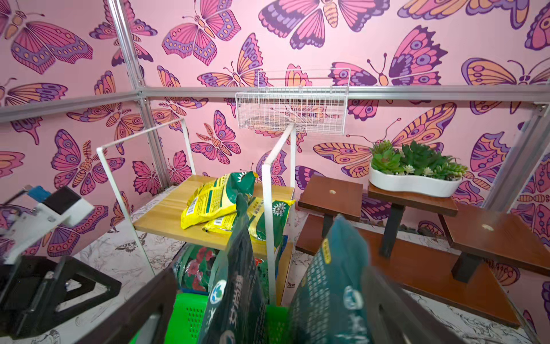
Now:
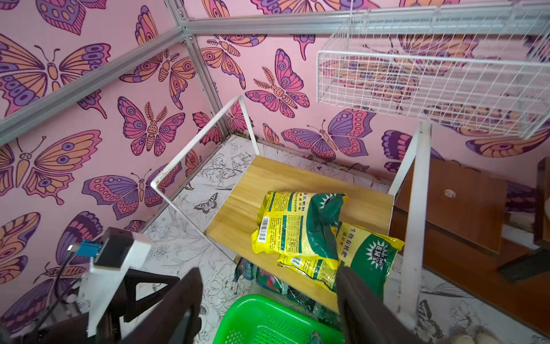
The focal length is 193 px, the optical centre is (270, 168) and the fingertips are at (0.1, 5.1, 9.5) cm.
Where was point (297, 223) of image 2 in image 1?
[220, 192]
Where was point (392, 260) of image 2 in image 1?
[287, 210]
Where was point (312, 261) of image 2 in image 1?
[231, 217]
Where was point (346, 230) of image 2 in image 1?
[258, 200]
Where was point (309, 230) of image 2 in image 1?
[227, 191]
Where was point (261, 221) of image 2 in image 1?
[191, 204]
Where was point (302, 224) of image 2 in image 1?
[223, 190]
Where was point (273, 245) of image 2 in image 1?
[199, 212]
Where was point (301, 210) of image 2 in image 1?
[223, 183]
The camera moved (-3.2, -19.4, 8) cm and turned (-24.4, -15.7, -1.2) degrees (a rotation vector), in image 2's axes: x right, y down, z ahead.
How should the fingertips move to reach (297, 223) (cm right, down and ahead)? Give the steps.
Same point in image 1: (220, 192)
Lens distortion: small
Corrected for the turn = (220, 192) rotated by (24.4, 15.7, 1.2) degrees = (274, 107)
Parallax in y = 107 - 223 = -116 px
Pixels from centre = 107 - 168 = -61 px
Depth = (focal length * move down - pixels from centre * move ahead) / parallax = (193 * (-19.4) - (-61) * 8) / (-116) = (-3744.2 - (-488)) / (-116) = -3256.2 / (-116) = 28.1 cm
Right of the camera ≈ 4.0 cm
Down from the camera ≈ 7.4 cm
From the fingertips = (right, down, depth) - fingertips = (4.0, 7.4, 28.1) - (0.1, 5.1, 9.5) = (3.9, 2.3, 18.6) cm
Would closing now pinch that exact spot? no
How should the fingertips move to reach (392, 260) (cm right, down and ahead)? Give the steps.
Same point in image 1: (287, 210)
Lens distortion: small
Corrected for the turn = (287, 210) rotated by (24.4, 15.7, 1.2) degrees = (344, 127)
Parallax in y = 127 - 260 = -133 px
Pixels from centre = 127 - 168 = -41 px
Depth = (focal length * move down - pixels from centre * move ahead) / parallax = (193 * (-19.4) - (-41) * 8) / (-133) = (-3744.2 - (-328)) / (-133) = -3416.2 / (-133) = 25.7 cm
Right of the camera ≈ 16.2 cm
Down from the camera ≈ 11.4 cm
From the fingertips = (right, down, depth) - fingertips = (16.2, 11.4, 25.7) - (0.1, 5.1, 9.5) = (16.1, 6.3, 16.2) cm
Would closing now pinch that exact spot? no
